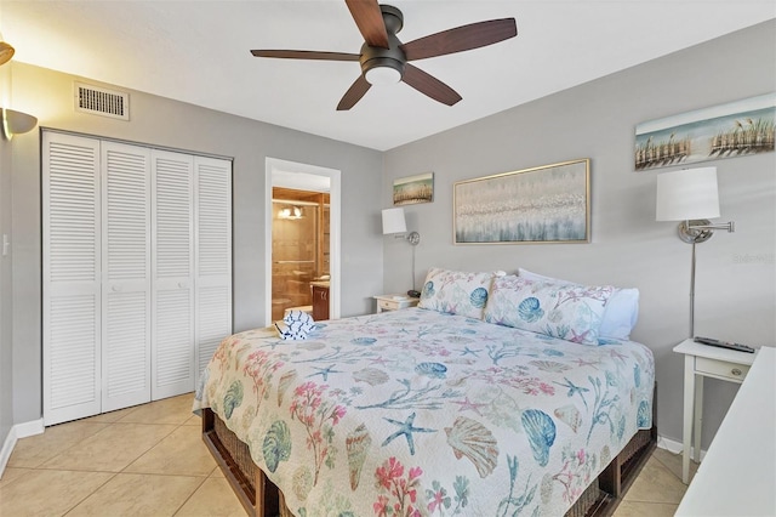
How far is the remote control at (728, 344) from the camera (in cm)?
181.5
